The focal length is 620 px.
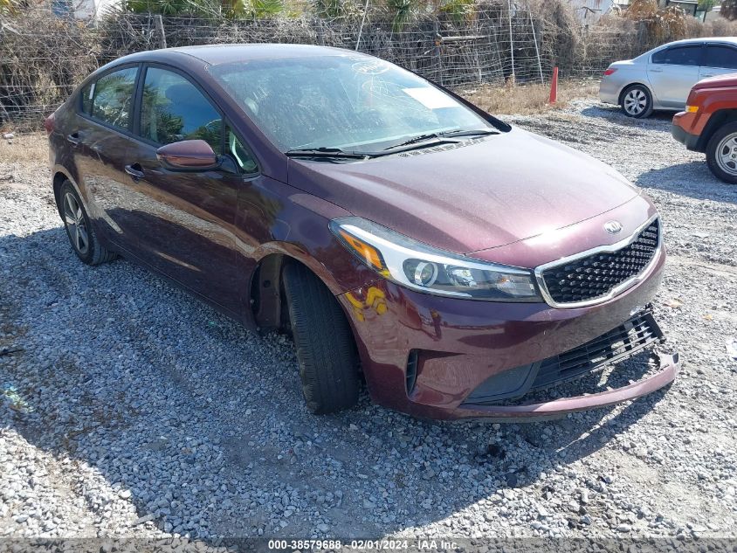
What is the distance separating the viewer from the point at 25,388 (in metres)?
3.58

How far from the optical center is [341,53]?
14.1ft

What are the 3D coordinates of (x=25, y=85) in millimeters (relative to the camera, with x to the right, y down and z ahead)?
(-5728, -3196, 10356)

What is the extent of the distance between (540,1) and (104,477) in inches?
721

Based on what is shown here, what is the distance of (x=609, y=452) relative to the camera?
293 centimetres

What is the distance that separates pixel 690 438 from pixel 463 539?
1.31 m

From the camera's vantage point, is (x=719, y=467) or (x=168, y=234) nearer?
(x=719, y=467)

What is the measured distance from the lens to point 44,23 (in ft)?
33.9

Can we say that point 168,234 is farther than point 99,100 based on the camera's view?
No

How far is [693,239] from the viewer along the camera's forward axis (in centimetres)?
572

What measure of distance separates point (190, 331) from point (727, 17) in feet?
142

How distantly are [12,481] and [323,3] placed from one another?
13141 mm

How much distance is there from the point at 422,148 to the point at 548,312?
1.35 m

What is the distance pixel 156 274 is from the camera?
4.26m

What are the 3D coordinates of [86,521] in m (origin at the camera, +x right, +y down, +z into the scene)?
(-1.19, 1.03, 2.61)

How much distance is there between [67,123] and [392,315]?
3806 millimetres

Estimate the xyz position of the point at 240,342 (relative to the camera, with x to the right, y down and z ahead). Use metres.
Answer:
(-0.83, 0.43, 4.02)

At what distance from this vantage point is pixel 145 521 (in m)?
2.60

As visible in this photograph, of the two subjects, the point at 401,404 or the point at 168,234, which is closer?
the point at 401,404

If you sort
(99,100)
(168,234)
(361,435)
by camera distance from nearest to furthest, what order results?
(361,435)
(168,234)
(99,100)

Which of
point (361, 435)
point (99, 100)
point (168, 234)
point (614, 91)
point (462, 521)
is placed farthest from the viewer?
point (614, 91)

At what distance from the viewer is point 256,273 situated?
332 cm

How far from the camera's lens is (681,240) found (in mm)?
5709
